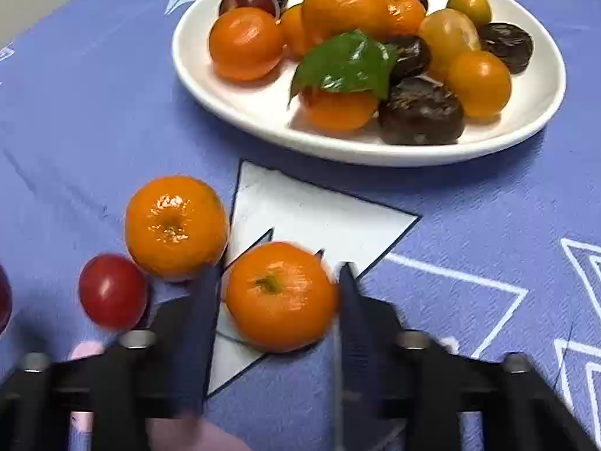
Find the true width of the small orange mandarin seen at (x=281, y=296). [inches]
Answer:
1.4 inches, roughly.
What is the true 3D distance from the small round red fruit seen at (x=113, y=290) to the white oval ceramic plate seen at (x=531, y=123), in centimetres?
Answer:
Around 18.8 centimetres.
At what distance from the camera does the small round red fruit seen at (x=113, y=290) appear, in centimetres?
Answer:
It's 11.8 centimetres away.
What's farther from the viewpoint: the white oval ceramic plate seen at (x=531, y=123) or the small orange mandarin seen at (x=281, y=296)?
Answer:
It's the white oval ceramic plate.
